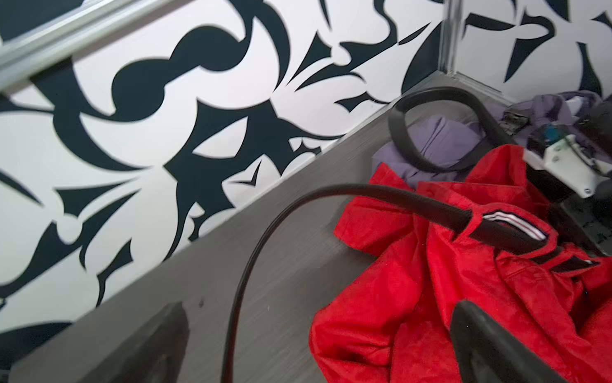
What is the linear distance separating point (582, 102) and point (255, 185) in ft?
2.18

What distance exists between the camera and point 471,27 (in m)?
0.61

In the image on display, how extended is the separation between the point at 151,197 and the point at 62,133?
0.557 ft

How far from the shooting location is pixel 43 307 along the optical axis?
0.55 meters

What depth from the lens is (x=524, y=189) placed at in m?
0.36

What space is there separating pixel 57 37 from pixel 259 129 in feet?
1.05

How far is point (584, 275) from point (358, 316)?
0.944 ft

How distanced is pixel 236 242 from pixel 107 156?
0.27m

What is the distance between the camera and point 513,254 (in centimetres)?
33.3

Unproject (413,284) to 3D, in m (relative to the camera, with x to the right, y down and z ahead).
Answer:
(0.142, 0.112, 0.372)

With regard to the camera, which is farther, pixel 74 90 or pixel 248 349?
pixel 248 349

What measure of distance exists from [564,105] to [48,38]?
755 mm

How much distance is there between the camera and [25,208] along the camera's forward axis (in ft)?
1.44

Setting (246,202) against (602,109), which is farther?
(246,202)

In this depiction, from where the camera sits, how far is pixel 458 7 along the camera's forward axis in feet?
1.96

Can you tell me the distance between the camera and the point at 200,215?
2.017 ft

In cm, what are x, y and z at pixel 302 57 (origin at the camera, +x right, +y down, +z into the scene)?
(-0.5, -24.6, 51.9)

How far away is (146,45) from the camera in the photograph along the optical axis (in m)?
0.39

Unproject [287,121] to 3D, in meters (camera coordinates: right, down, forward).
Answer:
(-0.039, -0.144, 0.588)

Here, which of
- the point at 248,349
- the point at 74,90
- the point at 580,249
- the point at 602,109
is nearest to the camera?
the point at 602,109

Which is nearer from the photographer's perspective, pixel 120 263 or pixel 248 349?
pixel 248 349

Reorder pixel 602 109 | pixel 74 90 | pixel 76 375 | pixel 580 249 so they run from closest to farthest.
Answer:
pixel 602 109 < pixel 580 249 < pixel 74 90 < pixel 76 375

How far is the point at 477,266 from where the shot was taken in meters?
0.34
